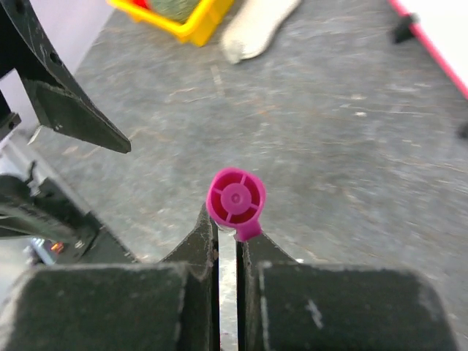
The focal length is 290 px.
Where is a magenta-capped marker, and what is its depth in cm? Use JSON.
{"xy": [236, 197], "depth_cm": 8.8}
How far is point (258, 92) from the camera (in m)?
0.436
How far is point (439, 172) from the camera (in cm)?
31.6
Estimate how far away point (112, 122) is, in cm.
55.2
